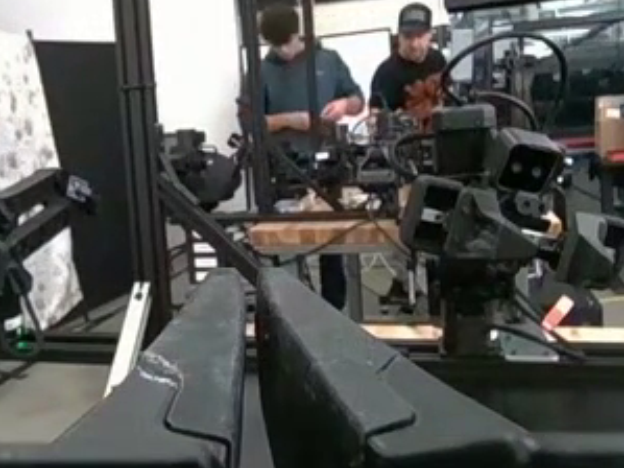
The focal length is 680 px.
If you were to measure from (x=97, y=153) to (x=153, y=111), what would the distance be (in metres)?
2.900

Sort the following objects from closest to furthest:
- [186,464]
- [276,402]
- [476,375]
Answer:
1. [186,464]
2. [276,402]
3. [476,375]

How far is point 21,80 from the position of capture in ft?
11.868

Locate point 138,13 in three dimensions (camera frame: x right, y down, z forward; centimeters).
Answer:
(-20.7, -26.4, 78.0)

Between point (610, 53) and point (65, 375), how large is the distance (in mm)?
3747

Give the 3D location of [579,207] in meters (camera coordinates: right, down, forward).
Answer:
(0.217, -0.023, 0.606)

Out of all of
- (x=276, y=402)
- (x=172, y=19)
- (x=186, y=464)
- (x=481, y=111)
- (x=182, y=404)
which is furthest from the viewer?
(x=172, y=19)

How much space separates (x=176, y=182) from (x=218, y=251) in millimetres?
101

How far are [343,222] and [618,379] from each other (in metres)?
1.475

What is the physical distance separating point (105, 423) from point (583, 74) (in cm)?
424.6

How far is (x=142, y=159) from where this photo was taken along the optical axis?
2.651ft

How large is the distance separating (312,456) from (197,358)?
17 mm

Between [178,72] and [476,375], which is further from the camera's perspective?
[178,72]

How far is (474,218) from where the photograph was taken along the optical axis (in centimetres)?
57.2

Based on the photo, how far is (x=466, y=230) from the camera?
57.4 cm

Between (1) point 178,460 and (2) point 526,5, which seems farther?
(2) point 526,5

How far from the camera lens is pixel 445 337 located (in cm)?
79.4

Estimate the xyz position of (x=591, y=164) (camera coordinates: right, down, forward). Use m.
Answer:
(1.538, -0.401, 4.085)

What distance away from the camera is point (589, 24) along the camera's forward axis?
3874mm

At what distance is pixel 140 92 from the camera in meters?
0.791

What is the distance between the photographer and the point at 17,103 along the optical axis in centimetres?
358.0

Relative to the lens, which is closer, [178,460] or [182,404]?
[178,460]

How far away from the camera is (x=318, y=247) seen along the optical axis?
214.4 cm
